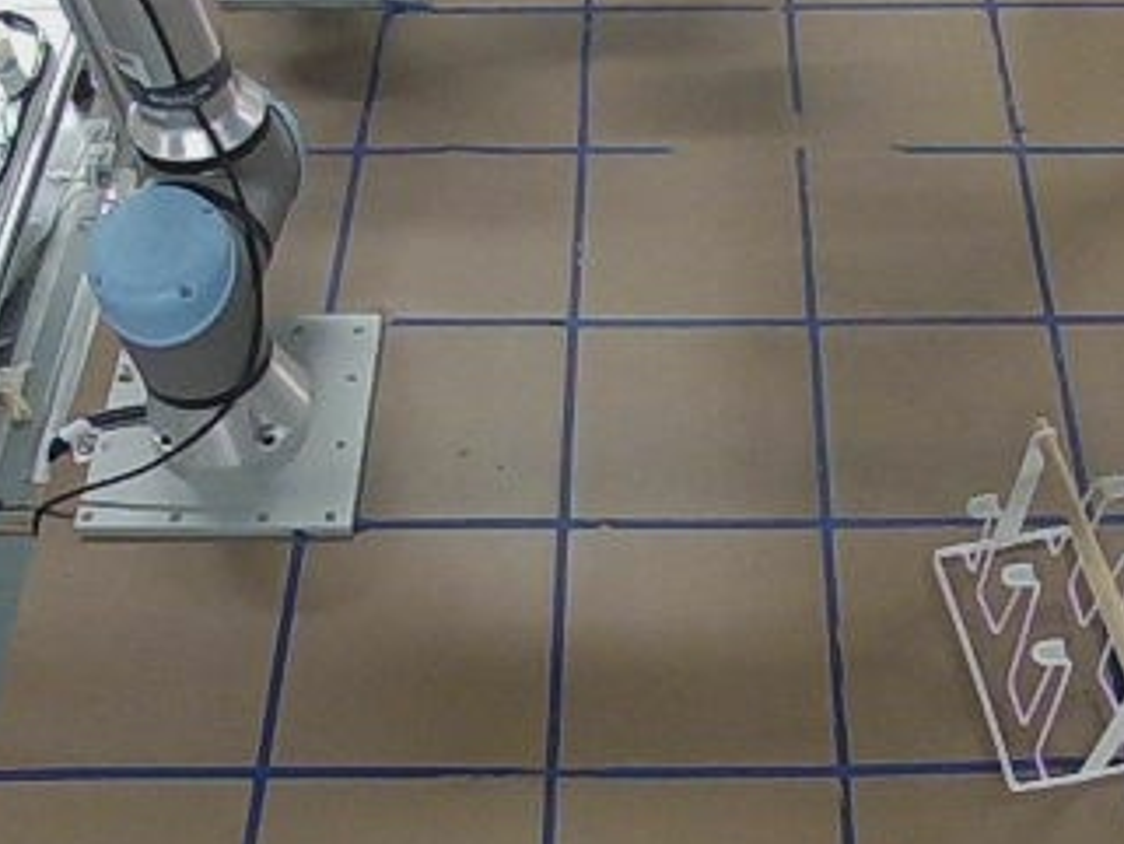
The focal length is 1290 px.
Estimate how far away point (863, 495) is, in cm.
119.4
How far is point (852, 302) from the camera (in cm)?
130.8
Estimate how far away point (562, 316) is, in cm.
130.4
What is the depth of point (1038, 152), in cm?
141.4
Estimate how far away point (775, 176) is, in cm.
139.7
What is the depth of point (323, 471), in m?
1.198
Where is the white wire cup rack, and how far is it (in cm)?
(1041, 604), 113.9 cm
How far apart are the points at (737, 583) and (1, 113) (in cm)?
201.7
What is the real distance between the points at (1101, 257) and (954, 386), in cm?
23.9
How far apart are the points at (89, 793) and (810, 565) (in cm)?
63.5
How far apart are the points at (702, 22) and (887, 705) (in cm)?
89.3
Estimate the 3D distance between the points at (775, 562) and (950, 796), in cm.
25.9
